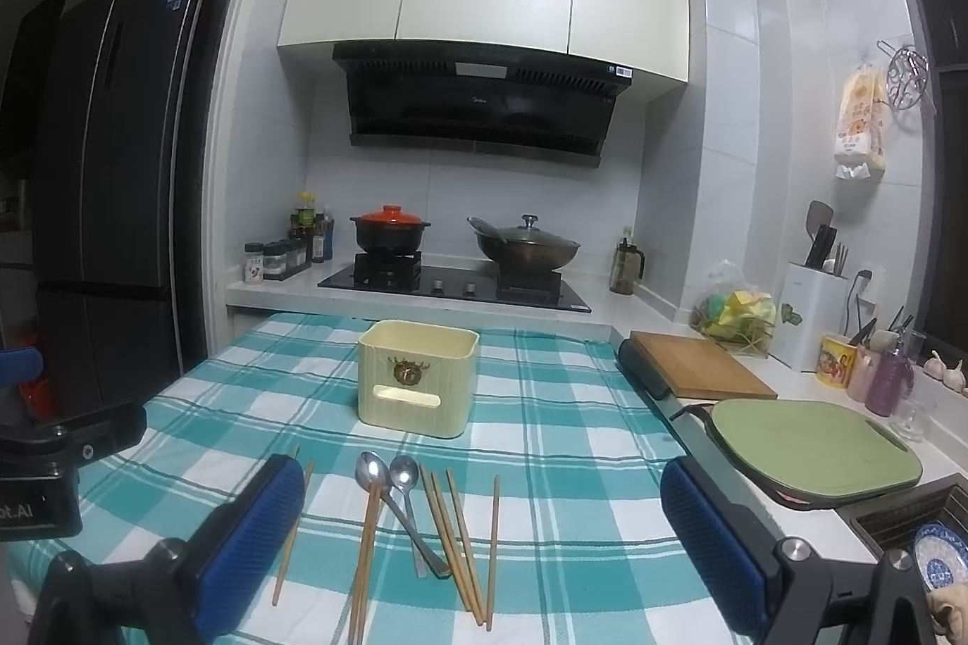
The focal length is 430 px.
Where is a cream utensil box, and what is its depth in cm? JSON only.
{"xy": [415, 370], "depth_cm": 57.3}
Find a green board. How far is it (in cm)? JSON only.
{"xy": [818, 453], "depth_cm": 45.9}
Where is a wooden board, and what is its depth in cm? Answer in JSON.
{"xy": [697, 367], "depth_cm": 73.8}
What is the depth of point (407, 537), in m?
0.405
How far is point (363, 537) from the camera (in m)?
0.389
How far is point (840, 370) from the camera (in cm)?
73.1
